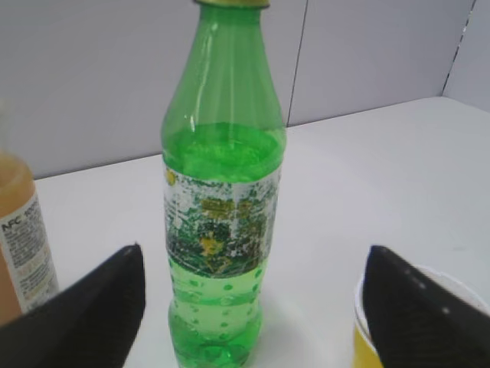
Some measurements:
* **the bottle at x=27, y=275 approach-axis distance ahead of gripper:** 7.3 centimetres
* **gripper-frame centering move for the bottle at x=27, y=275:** 12.3 centimetres left; 5.3 centimetres down
